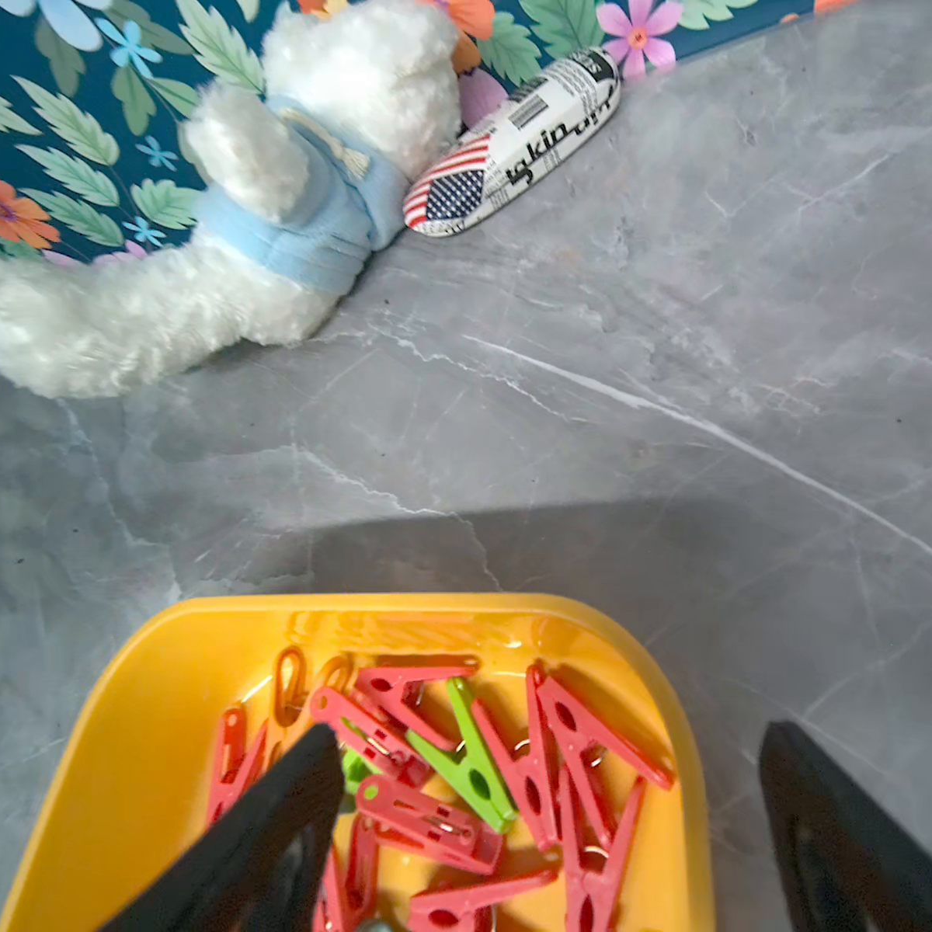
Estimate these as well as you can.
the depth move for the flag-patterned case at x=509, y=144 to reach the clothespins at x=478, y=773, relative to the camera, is closer
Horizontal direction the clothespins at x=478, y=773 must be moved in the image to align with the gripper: right.
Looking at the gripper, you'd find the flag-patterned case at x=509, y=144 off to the left in this shot.
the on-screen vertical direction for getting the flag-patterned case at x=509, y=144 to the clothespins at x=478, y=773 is down
